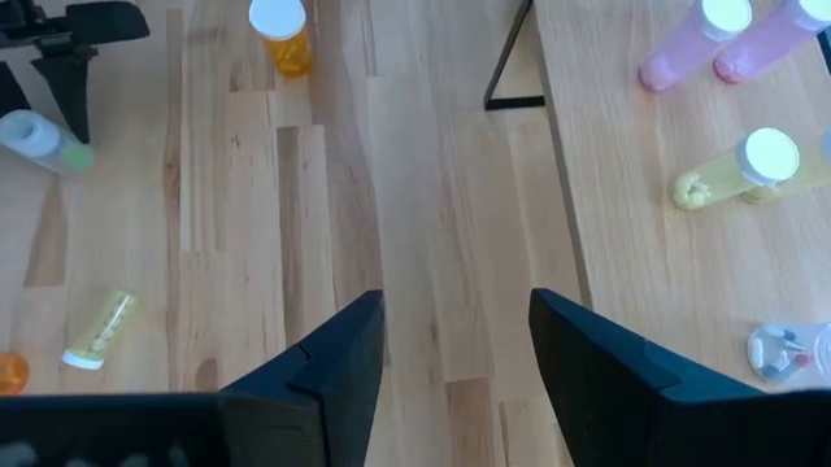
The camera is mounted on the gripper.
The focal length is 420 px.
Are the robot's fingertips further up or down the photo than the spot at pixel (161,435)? In the photo, the robot's fingertips appear further up.
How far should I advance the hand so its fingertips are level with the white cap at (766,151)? Looks like 4.0 in.
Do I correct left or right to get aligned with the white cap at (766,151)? That's right.
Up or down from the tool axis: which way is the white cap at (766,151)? Move up.
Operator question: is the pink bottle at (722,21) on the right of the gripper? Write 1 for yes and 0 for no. 1
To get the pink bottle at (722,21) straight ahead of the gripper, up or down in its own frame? Shift up.
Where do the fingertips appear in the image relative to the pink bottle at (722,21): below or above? In the image, the fingertips are below the pink bottle at (722,21).
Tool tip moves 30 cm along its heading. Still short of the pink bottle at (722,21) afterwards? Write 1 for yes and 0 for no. 0
